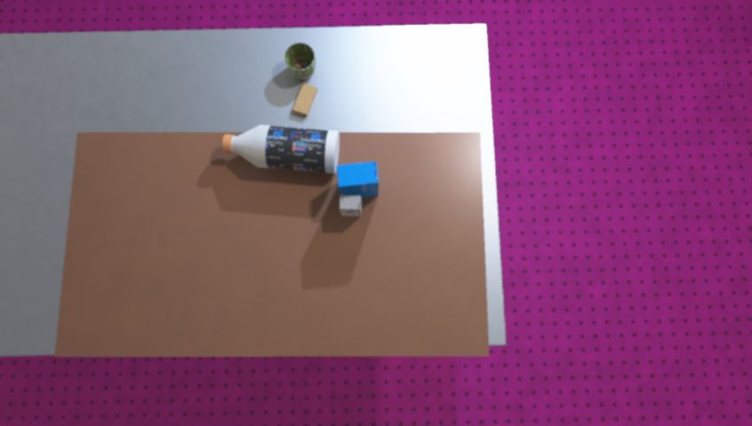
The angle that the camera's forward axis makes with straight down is 10 deg.
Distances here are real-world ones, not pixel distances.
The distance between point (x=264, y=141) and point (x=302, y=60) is 186 millimeters.
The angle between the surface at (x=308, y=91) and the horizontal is 0 deg.
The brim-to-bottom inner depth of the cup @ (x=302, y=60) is 46 millimeters.
